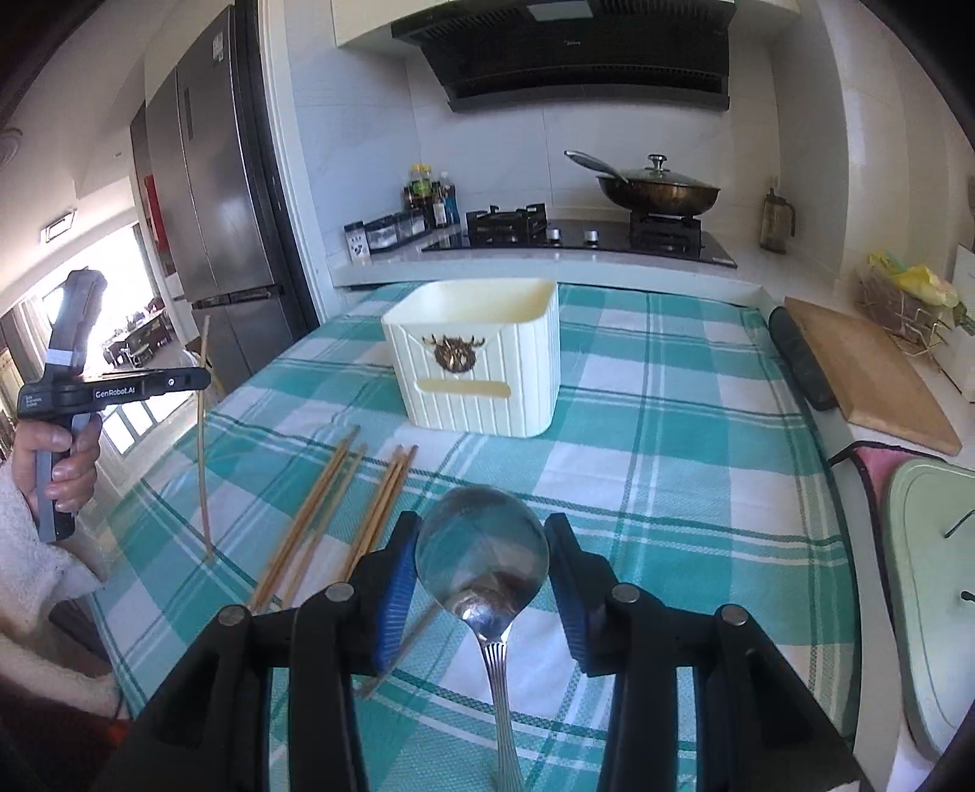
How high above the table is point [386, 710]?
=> Relative to the table, the height of point [386, 710] is 0.0 centimeters.
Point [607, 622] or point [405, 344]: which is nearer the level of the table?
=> The one that's lower is point [405, 344].
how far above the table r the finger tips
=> The tool tip's height over the table is 14.1 centimeters.
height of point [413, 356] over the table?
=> Measured up from the table, point [413, 356] is at 9.0 centimeters.
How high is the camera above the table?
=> The camera is 24.9 centimeters above the table.
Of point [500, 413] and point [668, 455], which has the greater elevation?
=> The one that's higher is point [500, 413].
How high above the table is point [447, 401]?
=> Point [447, 401] is 3.8 centimeters above the table.
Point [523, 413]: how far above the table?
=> Measured up from the table, point [523, 413] is at 3.1 centimeters.
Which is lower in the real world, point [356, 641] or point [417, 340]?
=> The one that's lower is point [417, 340].
